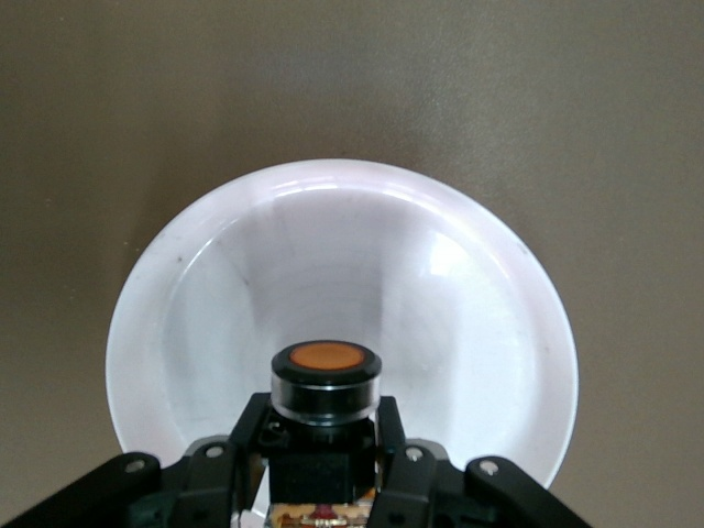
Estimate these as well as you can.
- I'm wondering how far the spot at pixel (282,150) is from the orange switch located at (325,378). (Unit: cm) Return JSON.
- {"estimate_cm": 9.1}
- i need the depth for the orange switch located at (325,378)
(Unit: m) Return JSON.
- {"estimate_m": 0.125}
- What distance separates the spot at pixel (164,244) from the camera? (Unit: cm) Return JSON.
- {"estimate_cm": 16.1}
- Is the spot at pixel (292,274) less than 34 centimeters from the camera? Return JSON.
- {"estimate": true}
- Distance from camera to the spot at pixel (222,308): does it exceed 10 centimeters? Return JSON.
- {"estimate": true}
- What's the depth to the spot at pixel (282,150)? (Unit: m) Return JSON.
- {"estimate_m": 0.166}
